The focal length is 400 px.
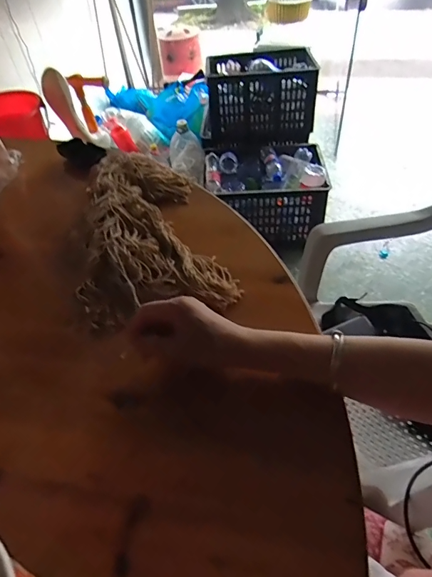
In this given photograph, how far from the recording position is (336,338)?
1.301ft

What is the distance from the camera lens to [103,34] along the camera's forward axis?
85.87 inches

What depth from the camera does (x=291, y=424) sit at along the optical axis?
37.6cm

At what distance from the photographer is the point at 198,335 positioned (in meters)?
0.398

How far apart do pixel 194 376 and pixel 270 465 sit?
0.107 m

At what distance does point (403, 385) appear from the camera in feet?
1.235

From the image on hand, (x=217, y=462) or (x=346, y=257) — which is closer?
(x=217, y=462)

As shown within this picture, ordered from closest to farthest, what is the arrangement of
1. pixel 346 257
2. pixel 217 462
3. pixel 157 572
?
1. pixel 157 572
2. pixel 217 462
3. pixel 346 257

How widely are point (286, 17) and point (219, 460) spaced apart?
90.71 inches

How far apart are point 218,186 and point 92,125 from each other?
1.653 ft

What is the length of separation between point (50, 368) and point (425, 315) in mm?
1369

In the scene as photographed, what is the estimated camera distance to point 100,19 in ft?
6.992

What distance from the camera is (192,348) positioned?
0.398 meters

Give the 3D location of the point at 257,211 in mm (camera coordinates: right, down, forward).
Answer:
(163, -303, 1571)

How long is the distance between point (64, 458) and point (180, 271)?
0.818ft

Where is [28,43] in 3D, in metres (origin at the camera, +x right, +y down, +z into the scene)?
(-0.788, -1.027, 1.685)

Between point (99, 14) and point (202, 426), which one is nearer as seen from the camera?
point (202, 426)

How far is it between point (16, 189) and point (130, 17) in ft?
6.865

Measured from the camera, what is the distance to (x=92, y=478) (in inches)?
14.74

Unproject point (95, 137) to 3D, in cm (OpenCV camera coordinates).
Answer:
(-43.4, -54.5, 145.3)

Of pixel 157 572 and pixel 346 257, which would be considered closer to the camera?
pixel 157 572

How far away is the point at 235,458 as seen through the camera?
37.0cm

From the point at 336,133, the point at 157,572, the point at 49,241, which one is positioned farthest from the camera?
the point at 336,133
